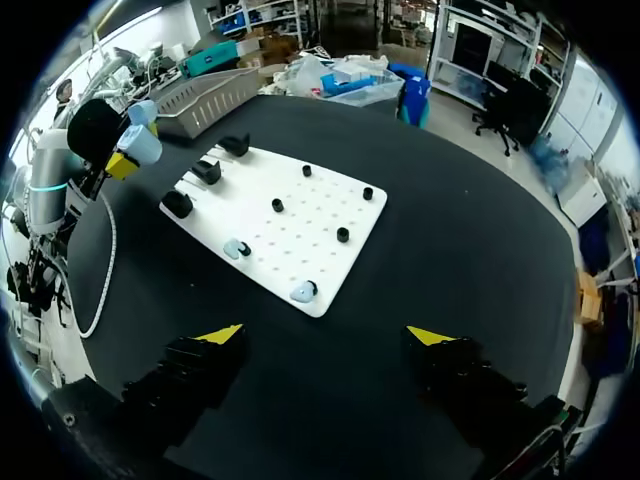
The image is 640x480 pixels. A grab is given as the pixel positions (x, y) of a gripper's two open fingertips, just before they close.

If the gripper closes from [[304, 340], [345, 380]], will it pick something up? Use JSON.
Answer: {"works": false, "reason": "misses"}

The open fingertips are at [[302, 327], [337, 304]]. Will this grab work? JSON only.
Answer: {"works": false, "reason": "slips"}

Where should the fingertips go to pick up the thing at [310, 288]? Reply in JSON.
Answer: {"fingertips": [[282, 293], [331, 299]]}

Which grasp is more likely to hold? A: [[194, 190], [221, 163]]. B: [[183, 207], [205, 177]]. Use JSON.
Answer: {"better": "A", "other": "finger_hits_object"}

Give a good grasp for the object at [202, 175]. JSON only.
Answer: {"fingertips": [[200, 195], [216, 159]]}

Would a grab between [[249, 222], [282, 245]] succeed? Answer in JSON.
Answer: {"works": false, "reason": "misses"}

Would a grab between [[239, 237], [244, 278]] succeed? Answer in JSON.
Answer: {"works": true}

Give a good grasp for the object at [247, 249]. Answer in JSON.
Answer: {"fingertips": [[220, 254], [266, 256]]}

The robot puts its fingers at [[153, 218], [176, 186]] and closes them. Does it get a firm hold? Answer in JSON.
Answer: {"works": false, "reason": "misses"}

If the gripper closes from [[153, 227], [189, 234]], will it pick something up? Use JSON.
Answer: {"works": false, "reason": "misses"}

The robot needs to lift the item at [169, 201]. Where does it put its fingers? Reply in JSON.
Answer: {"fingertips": [[169, 222], [191, 193]]}

